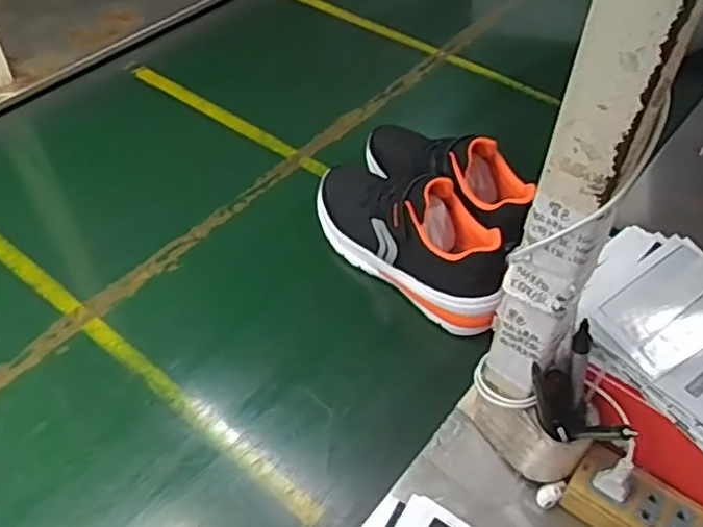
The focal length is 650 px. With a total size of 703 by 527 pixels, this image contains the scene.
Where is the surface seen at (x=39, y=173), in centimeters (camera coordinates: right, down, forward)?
(-51.6, -14.9, 107.3)

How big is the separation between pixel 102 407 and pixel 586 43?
20.94 inches

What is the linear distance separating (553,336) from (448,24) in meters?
1.236

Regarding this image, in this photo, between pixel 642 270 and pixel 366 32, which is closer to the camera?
pixel 642 270

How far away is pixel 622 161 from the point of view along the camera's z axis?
1.144 ft

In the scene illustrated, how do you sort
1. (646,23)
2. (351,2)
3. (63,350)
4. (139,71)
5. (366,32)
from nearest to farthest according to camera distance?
(646,23), (63,350), (139,71), (366,32), (351,2)

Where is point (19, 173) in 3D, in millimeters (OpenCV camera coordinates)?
(-543, -147, 1060)

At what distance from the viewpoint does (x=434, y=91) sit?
3.628ft

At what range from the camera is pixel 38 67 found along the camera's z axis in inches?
38.69

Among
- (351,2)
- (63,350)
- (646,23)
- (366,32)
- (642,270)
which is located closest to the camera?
(646,23)

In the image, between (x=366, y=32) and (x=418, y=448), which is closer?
(x=418, y=448)

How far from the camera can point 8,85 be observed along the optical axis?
94.5 centimetres

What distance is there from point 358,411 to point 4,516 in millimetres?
331

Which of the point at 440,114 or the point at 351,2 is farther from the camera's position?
the point at 351,2

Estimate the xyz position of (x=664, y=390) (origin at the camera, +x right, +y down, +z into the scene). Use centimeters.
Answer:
(23.7, 9.6, 49.7)

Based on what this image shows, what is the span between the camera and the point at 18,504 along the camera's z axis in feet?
1.849

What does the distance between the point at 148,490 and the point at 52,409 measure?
0.133 m

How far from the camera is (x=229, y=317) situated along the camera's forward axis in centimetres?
75.1

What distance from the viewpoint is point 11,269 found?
2.461ft

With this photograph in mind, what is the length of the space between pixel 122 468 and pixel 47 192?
2.190ft

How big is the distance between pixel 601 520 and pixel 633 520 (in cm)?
2.4

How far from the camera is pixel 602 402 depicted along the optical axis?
0.525 metres

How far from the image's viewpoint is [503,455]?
576mm
